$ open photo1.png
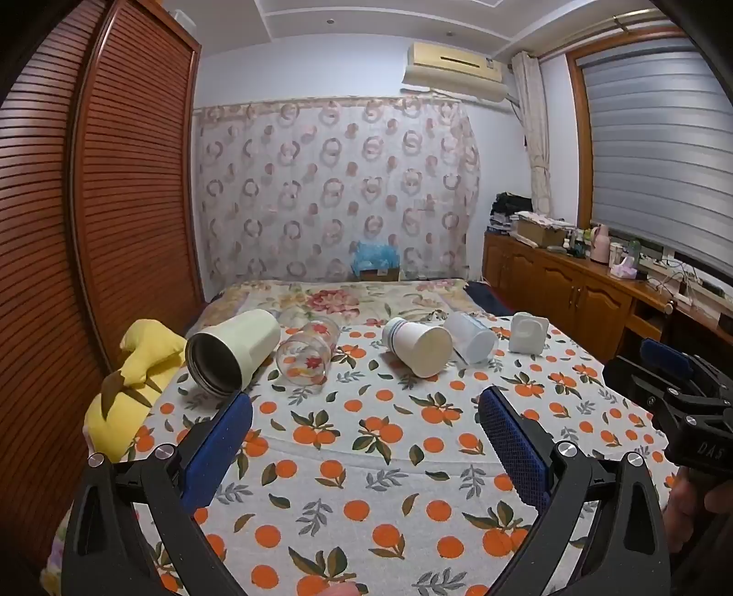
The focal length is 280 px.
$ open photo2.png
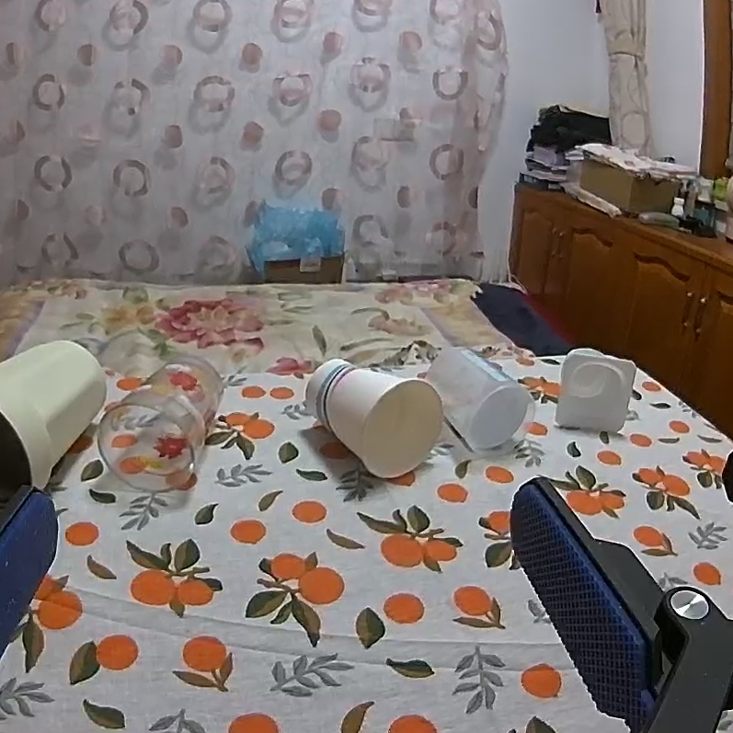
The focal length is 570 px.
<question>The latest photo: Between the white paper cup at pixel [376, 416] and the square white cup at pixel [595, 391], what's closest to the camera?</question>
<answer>The white paper cup</answer>
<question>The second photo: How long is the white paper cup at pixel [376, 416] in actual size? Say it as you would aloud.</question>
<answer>Four inches</answer>
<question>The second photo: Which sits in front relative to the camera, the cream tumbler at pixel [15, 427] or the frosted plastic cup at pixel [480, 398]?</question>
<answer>The cream tumbler</answer>
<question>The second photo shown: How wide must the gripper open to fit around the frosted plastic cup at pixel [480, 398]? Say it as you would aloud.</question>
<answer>Two inches</answer>
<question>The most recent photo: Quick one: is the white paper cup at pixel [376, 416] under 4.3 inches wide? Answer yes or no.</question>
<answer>Yes</answer>
